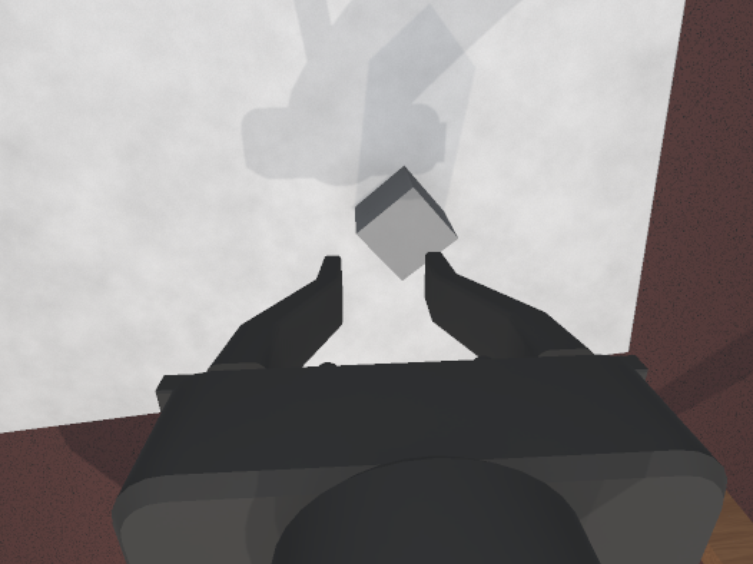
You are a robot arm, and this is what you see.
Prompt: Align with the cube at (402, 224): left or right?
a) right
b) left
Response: a

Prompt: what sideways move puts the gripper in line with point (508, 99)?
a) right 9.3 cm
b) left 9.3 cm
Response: a

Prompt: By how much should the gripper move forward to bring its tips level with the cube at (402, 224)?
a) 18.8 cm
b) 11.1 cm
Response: b

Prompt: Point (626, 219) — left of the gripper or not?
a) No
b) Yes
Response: a

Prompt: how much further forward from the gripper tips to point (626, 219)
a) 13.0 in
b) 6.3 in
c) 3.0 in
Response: b

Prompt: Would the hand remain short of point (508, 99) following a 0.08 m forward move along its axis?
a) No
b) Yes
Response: b

